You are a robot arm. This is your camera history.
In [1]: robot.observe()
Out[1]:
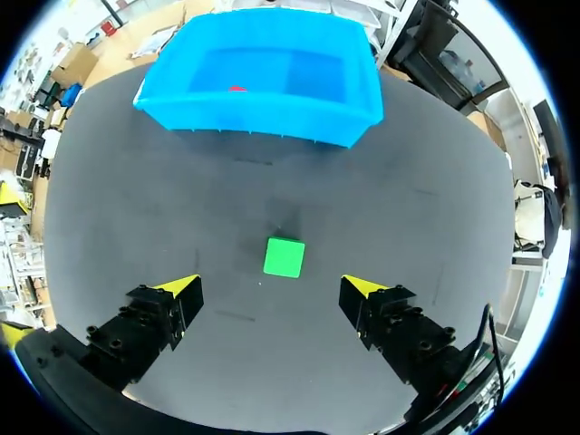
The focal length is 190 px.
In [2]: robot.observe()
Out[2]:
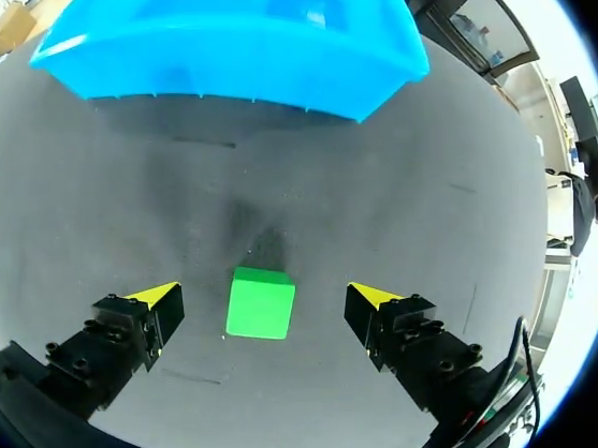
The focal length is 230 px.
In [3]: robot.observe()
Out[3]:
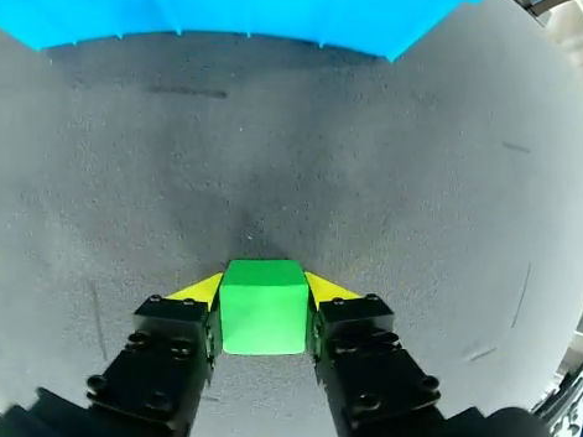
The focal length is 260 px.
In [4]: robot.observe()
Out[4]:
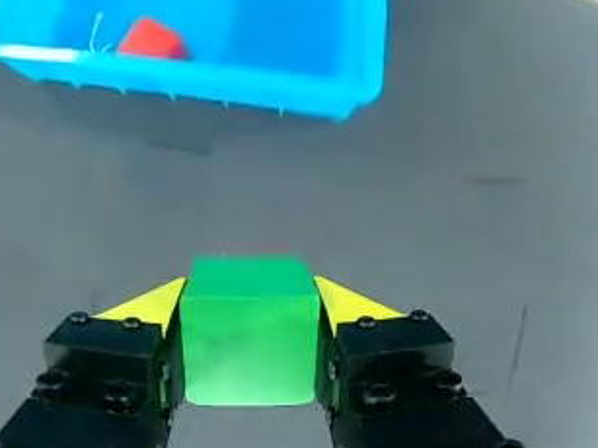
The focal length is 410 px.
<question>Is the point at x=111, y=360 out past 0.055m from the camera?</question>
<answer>Yes.</answer>
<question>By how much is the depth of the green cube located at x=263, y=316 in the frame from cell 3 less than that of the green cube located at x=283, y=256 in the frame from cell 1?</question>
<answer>0.067m.</answer>
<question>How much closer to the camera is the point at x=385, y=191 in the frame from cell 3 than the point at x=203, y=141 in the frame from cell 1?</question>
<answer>0.076m.</answer>
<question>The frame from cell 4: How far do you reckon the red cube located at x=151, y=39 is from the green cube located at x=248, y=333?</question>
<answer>Roughly 0.183m.</answer>
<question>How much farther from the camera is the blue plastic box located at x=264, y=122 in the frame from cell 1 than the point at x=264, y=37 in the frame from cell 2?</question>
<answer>0.098m.</answer>
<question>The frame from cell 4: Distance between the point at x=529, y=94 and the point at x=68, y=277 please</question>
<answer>Roughly 0.346m.</answer>
